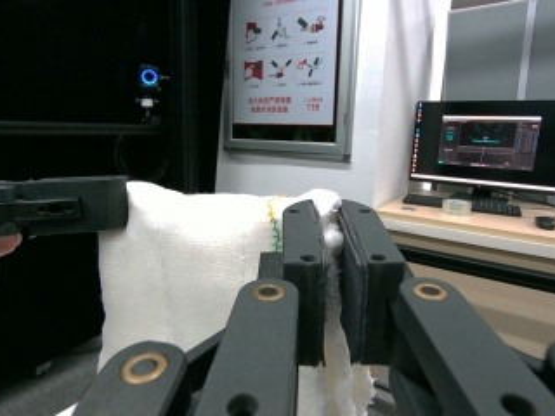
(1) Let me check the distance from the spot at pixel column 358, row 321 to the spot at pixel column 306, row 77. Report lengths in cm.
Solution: It comes to 149.4 cm.
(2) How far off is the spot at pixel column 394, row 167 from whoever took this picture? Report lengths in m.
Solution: It's about 1.546 m away.
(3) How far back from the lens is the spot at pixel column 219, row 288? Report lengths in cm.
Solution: Its depth is about 16.1 cm.
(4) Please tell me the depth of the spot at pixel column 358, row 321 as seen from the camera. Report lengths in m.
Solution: Its depth is about 0.080 m.
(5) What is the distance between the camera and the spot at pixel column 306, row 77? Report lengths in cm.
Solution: It's 147.0 cm away.
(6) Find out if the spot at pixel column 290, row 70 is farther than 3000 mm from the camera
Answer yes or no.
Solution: No.
